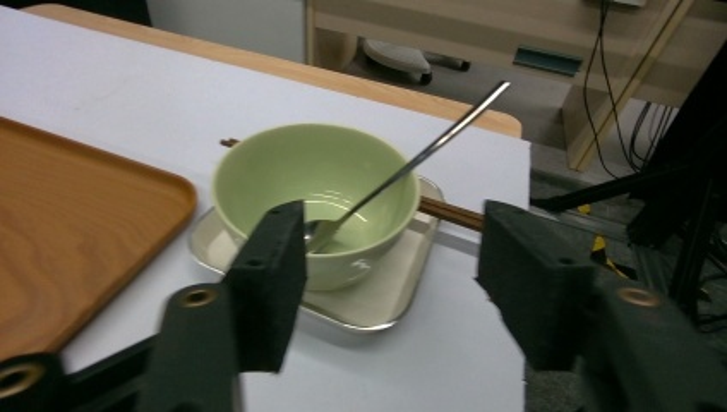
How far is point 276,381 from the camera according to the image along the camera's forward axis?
19.5 cm

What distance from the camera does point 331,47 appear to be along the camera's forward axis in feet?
5.54

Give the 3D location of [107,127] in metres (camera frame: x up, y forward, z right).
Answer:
(0.073, 0.349, -0.241)

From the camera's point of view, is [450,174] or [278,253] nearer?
[278,253]

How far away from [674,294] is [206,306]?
50.77 inches

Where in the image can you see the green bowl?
(312, 194)

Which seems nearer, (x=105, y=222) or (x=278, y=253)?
(x=278, y=253)

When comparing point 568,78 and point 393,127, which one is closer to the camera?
point 393,127

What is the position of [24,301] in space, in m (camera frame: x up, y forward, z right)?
(-0.055, 0.212, -0.194)

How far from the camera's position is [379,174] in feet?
0.84

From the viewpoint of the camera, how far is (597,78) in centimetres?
121.8

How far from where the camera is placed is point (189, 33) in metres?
1.63

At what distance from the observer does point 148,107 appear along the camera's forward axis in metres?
0.38

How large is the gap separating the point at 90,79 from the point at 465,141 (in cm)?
42.0

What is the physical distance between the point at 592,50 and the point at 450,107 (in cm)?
99.7

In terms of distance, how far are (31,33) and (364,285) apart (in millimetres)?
573

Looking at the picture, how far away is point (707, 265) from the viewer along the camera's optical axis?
1163 millimetres

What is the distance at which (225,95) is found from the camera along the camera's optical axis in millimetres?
413
